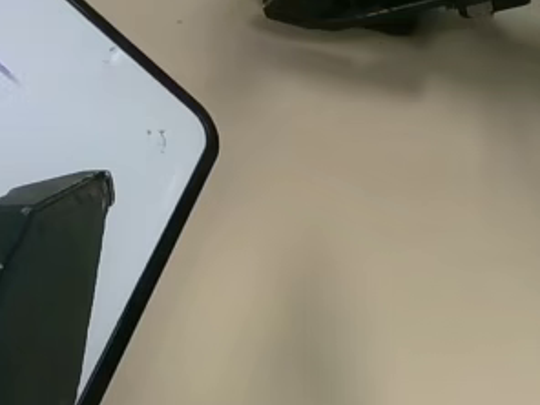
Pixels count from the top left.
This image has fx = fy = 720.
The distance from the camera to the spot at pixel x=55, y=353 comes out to 8.2 centimeters.
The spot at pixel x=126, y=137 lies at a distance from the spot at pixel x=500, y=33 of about 21.1 centimeters.
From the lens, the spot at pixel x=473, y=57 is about 31.4 centimeters away.
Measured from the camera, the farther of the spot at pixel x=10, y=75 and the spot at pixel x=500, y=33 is the spot at pixel x=500, y=33.
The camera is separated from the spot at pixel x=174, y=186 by 19.4 centimeters.
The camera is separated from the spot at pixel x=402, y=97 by 28.9 centimeters.
